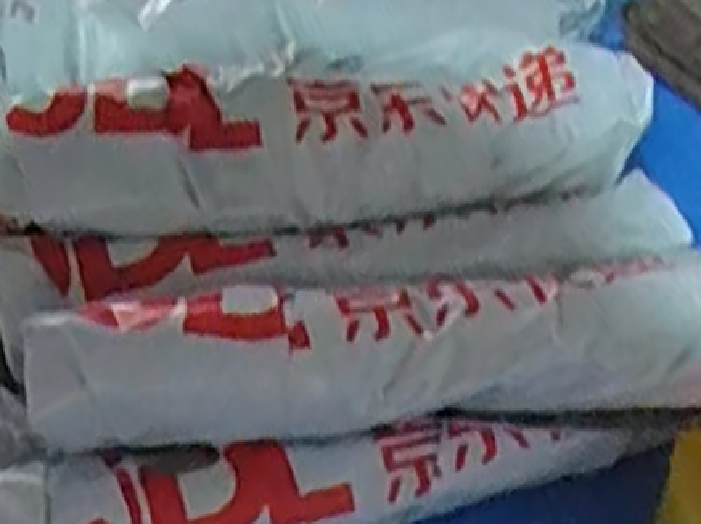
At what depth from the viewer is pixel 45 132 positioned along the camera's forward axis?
1.477 ft

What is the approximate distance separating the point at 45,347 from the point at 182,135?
0.106 metres

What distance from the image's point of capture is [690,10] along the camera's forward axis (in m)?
0.751

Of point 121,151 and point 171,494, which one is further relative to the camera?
point 121,151

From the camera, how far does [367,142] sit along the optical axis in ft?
1.496

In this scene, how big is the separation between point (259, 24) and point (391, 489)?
0.201 metres

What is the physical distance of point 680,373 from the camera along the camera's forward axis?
1.407ft

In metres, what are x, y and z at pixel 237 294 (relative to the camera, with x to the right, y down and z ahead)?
(-0.037, 0.011, 0.412)

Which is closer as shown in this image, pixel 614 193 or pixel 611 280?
pixel 611 280

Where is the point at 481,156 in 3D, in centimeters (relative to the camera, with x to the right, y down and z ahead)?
(4.9, -3.9, 46.7)

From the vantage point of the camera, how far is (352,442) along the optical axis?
0.415 meters

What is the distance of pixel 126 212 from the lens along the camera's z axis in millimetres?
448

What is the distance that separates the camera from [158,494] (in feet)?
1.288

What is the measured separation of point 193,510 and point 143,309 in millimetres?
66

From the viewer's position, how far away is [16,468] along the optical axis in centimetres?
39.3

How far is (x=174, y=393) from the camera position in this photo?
395 millimetres

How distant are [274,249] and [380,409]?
7.6 cm

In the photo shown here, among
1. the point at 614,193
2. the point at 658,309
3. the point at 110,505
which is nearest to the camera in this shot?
the point at 110,505

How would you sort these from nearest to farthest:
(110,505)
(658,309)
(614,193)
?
1. (110,505)
2. (658,309)
3. (614,193)

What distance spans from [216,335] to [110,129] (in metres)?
0.099

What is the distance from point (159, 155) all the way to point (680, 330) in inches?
7.59

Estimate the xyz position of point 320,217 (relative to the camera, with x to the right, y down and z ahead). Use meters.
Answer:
(-0.011, -0.016, 0.455)
